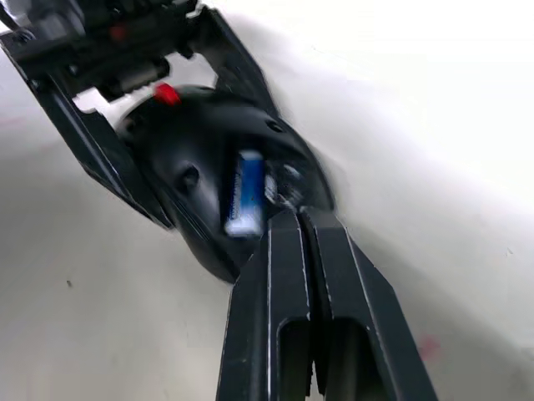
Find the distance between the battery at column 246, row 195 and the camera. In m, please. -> In camera coordinates, the battery at column 246, row 195 has a depth of 0.108 m.
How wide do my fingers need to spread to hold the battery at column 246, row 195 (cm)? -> The battery at column 246, row 195 is roughly 1.0 cm across.
